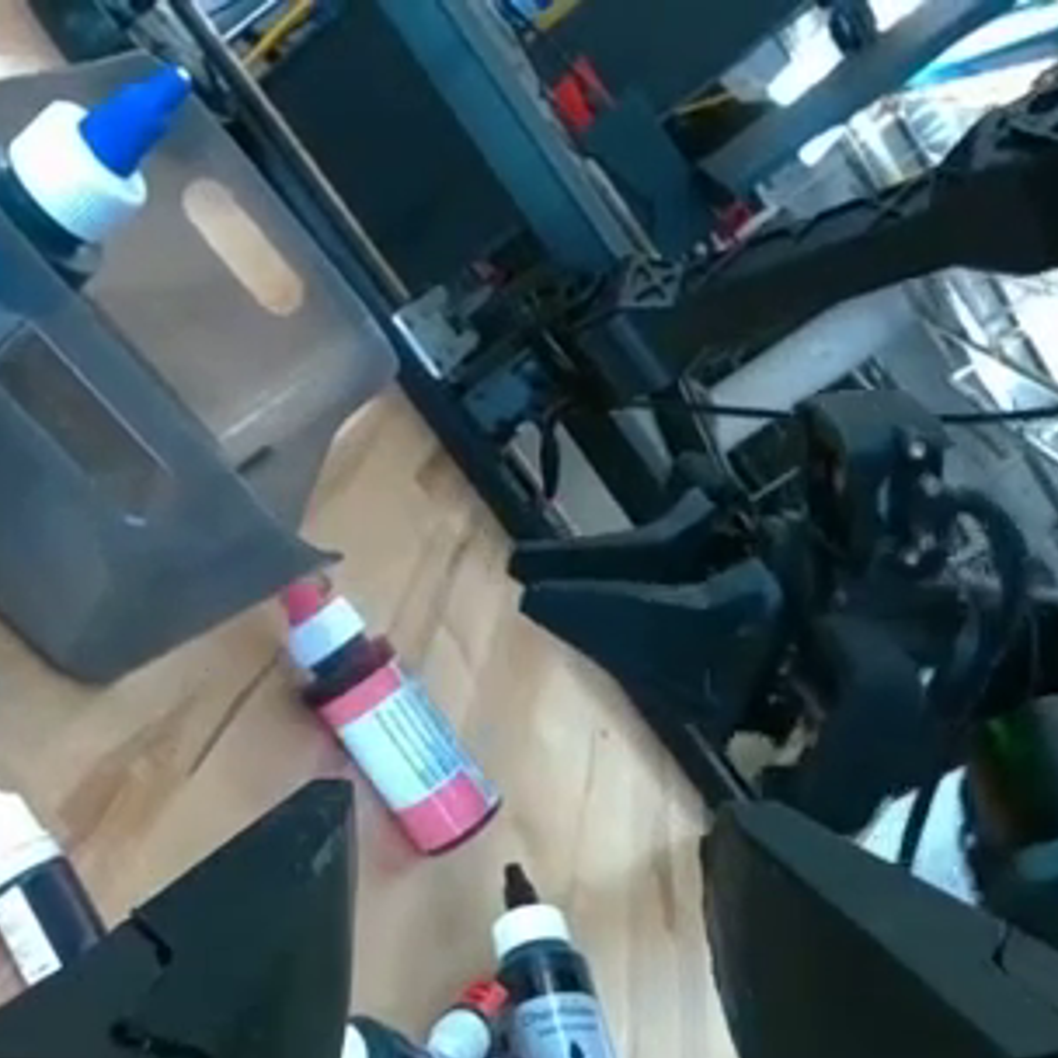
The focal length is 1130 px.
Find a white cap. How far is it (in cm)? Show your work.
Location: (74, 189)
Endpoints: (32, 123), (117, 224)
Apparent size = √((117 - 32)² + (224 - 123)²) = 132 px
Real size ≈ 2.3 cm
Depth = focal length × real size / apparent size = 1130 × 2.3 / 132 = 19.7 cm
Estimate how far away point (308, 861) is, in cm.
8.5
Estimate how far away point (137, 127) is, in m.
0.205
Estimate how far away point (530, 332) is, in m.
0.605
